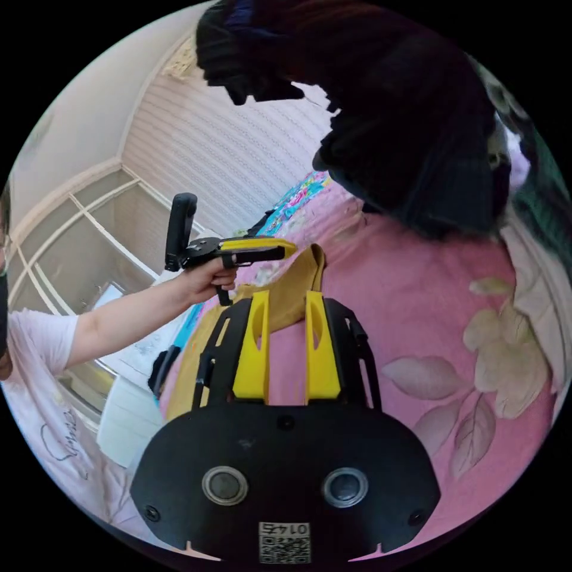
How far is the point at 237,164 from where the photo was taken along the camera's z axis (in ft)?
5.335

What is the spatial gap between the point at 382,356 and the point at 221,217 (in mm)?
2561

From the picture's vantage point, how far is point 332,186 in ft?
1.949

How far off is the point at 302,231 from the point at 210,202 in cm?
219.0

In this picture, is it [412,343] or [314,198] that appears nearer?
[412,343]

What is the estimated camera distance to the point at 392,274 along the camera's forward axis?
17.2 cm

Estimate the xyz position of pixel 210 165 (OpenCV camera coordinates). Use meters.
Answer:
(-0.978, -1.606, 1.645)

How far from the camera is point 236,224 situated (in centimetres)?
224.3

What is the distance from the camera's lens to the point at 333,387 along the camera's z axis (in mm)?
60

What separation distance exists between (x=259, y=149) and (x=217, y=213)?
3.488 ft

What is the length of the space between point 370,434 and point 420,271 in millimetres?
171

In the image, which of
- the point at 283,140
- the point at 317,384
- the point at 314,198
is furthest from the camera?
the point at 283,140

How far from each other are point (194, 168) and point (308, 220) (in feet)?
7.348

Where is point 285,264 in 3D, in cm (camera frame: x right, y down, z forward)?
(-0.3, -7.5, 44.0)

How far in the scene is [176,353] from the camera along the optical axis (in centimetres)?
98.3

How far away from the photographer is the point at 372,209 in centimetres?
28.1

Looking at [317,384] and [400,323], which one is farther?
[400,323]

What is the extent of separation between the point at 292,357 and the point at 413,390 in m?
0.154

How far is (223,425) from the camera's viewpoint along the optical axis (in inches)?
1.65

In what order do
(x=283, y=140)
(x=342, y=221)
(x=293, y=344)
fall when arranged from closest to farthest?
(x=293, y=344)
(x=342, y=221)
(x=283, y=140)

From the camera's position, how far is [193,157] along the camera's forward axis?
5.078 ft

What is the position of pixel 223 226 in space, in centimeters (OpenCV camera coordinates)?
(-94.0, -97.6, 228.4)

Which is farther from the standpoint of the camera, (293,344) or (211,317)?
(211,317)
